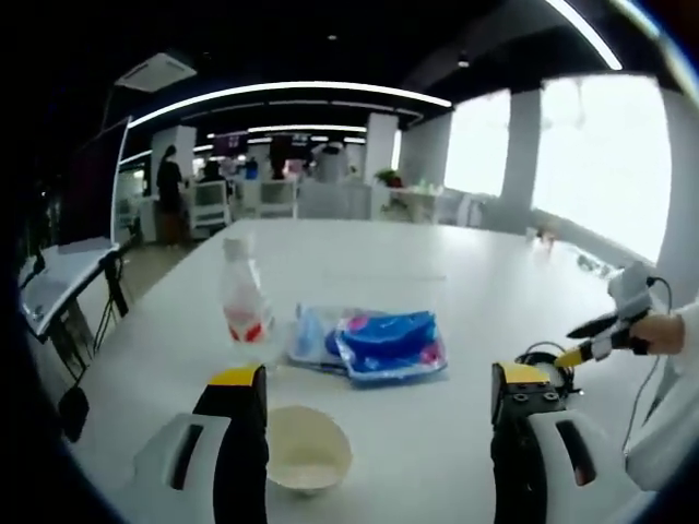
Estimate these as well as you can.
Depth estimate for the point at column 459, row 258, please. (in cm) 73.0 centimeters.
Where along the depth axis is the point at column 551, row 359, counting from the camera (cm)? 28.8 centimeters.
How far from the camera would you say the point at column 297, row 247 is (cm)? 68.7 centimeters.
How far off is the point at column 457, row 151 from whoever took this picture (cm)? 372.3 centimeters.
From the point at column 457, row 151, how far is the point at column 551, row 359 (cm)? 435.2 centimeters.
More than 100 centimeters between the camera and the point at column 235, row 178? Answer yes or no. Yes.
